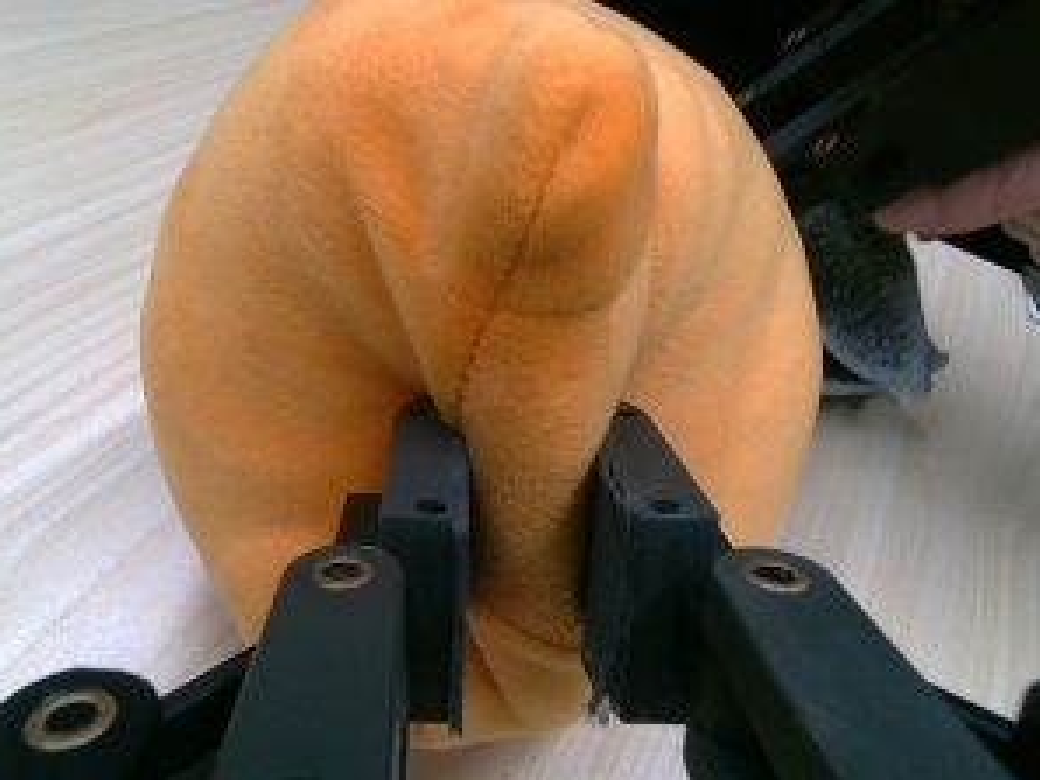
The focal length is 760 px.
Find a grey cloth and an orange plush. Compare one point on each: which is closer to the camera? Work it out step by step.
Grey cloth: at (859, 299), depth ≈ 22.1 cm
Orange plush: at (481, 264), depth ≈ 7.9 cm
Compare the depths: 7.9 < 22.1
Closer to the camera: orange plush
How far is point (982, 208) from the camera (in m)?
0.17
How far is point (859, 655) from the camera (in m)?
0.06
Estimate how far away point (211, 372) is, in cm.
10.0
